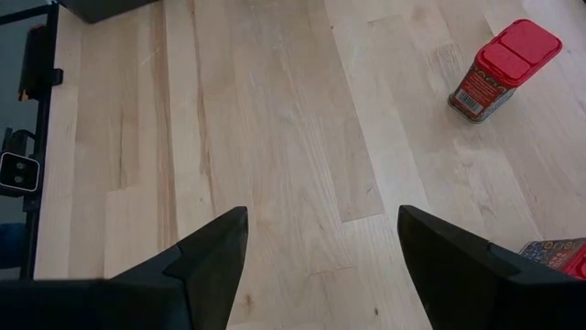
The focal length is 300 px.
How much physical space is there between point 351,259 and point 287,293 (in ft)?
0.244

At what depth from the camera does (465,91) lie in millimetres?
307

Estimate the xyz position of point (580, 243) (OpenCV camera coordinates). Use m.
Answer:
(0.222, 0.060, 0.226)

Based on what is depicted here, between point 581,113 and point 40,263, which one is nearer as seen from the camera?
point 581,113

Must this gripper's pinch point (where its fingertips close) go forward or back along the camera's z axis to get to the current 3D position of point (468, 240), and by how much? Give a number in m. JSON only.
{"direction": "back", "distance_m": 0.033}

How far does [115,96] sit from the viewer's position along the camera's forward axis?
0.414 m

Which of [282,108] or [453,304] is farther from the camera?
[282,108]

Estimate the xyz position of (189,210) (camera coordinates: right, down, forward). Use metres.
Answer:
(-0.122, 0.053, 0.348)

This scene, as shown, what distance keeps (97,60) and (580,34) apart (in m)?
0.638

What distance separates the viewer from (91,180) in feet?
1.245

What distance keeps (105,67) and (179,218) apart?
0.876 feet

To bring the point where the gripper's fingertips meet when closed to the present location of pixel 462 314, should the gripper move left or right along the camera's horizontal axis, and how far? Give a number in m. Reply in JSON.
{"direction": "right", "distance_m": 0.031}

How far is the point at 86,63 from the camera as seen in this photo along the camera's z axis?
0.441 metres

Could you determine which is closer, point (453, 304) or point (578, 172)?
point (453, 304)

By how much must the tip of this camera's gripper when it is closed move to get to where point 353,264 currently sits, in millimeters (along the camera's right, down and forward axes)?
(53, 84, 195)

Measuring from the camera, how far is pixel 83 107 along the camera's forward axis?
1.368 feet

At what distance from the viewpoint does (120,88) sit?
41.7 cm

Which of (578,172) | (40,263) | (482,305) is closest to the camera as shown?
(482,305)

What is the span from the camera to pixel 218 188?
0.351 m

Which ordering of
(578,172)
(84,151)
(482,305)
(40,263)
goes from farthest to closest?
(84,151) → (40,263) → (578,172) → (482,305)

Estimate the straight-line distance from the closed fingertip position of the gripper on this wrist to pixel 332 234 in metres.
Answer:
0.217

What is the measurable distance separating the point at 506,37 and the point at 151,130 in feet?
1.342

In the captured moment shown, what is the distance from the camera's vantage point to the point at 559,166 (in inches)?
12.01

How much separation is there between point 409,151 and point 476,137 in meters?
0.075

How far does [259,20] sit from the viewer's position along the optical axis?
41.9 centimetres

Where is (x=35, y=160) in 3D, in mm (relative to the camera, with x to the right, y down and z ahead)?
(-336, -6, 380)

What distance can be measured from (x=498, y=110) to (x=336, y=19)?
0.232 metres
